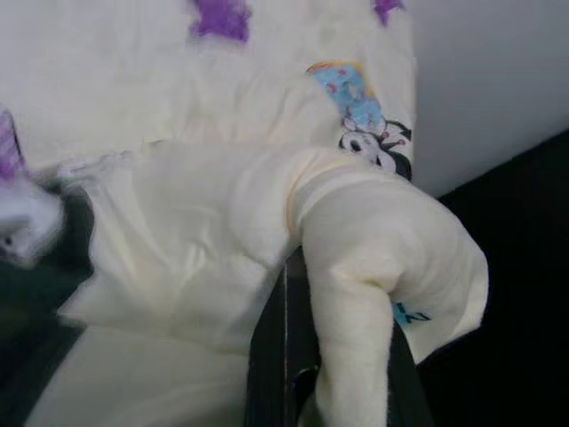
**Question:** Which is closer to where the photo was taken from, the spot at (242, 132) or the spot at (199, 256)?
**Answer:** spot at (199, 256)

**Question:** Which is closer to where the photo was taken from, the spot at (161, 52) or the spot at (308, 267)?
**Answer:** spot at (308, 267)

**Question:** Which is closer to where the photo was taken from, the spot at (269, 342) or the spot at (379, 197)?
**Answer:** spot at (269, 342)

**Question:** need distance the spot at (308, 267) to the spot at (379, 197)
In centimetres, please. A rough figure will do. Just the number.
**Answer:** 3

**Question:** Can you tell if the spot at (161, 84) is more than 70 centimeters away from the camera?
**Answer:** nope

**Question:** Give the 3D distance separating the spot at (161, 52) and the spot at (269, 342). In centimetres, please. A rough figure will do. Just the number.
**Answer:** 36

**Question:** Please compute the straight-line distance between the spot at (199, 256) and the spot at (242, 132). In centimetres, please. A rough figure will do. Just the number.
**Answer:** 25

